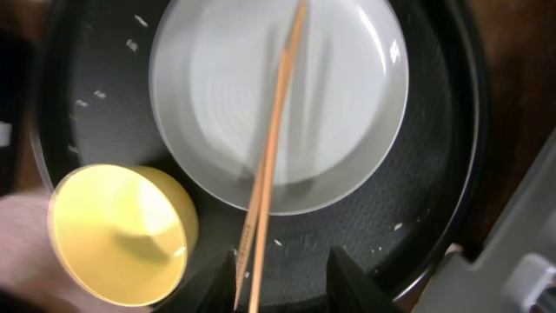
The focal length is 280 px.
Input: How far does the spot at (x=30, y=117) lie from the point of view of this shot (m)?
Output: about 0.249 meters
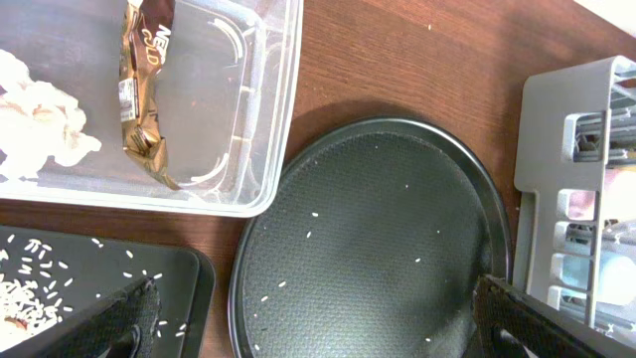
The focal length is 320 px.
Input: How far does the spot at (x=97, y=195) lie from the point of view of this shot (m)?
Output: about 0.248 meters
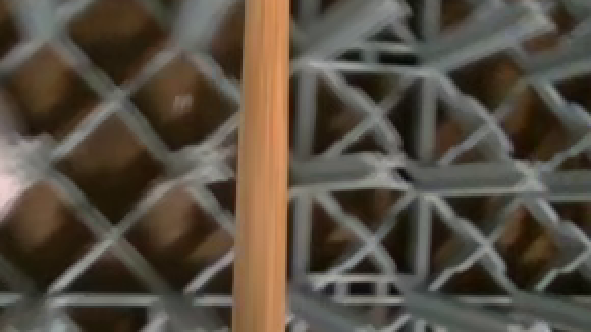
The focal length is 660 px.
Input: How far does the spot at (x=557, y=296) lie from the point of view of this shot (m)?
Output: about 0.295 meters
